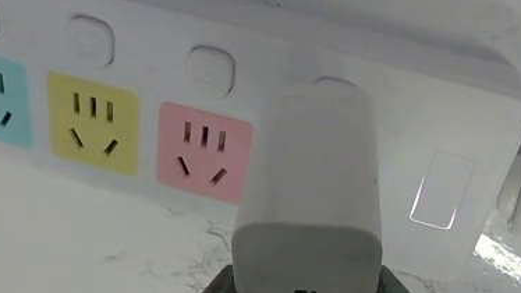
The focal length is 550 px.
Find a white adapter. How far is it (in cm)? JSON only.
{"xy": [309, 184], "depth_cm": 11.8}
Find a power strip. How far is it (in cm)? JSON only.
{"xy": [25, 36], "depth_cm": 18.2}
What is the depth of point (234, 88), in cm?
17.9
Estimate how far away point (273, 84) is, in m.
0.176
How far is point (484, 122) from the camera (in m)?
0.170
